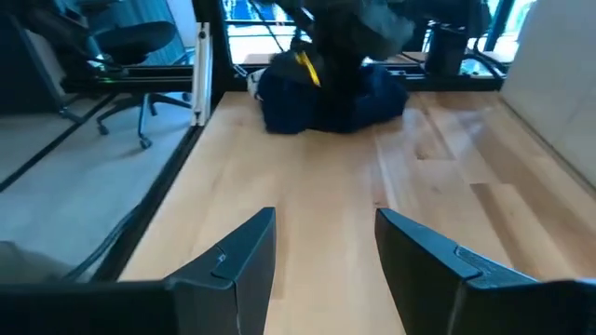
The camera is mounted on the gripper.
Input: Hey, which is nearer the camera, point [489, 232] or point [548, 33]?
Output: point [489, 232]
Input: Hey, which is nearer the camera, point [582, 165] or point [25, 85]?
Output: point [582, 165]
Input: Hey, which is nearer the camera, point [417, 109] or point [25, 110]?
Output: point [417, 109]
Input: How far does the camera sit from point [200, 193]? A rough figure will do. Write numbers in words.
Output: thirteen inches
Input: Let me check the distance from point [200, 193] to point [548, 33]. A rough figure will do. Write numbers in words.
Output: eighteen inches
